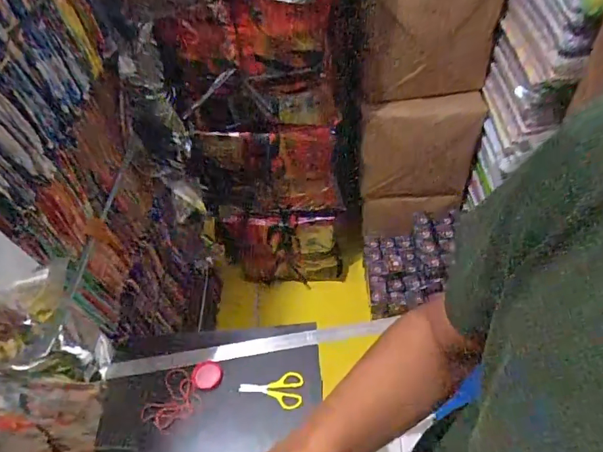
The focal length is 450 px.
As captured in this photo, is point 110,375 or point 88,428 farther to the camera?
point 88,428

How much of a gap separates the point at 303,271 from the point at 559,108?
3.231ft

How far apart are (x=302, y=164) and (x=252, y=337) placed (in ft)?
1.842

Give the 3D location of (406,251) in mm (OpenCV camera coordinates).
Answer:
(392, 94, 1664)

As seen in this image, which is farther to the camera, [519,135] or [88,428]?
[519,135]

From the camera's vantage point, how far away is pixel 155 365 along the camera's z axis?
0.853 m

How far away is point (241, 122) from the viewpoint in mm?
1118

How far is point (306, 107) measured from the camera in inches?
42.31

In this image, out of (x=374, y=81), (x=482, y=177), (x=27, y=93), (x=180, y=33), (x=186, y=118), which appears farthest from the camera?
(x=482, y=177)

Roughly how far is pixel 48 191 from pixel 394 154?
98.3cm

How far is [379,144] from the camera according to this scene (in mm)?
1332

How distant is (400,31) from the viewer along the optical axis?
1.063 m

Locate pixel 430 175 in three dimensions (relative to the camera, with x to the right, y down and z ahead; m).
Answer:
(0.442, -0.172, 1.532)

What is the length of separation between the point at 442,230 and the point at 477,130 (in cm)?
35.5

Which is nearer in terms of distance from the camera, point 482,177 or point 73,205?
point 73,205

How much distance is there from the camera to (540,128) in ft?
3.819

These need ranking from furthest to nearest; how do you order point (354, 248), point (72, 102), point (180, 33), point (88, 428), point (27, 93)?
1. point (354, 248)
2. point (88, 428)
3. point (72, 102)
4. point (27, 93)
5. point (180, 33)

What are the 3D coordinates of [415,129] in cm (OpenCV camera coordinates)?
(34.6, -29.3, 135.2)

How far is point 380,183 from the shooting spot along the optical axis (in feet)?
4.878

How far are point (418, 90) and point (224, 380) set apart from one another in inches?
39.70

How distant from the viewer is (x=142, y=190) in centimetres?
119.3

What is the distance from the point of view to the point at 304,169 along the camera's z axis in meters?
1.299

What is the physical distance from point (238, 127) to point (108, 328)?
573mm
